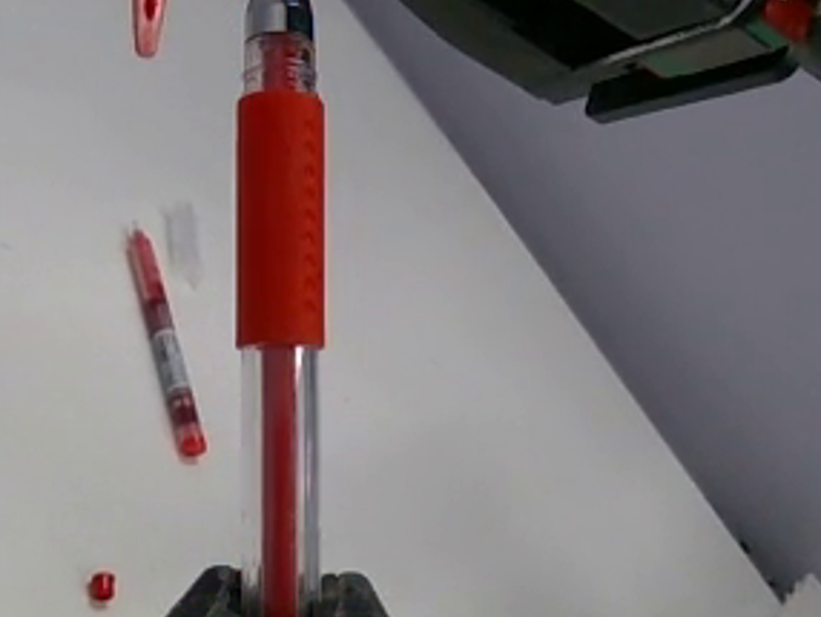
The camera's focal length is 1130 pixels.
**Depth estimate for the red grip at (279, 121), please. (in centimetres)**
12.8 cm

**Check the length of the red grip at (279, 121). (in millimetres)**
29 mm

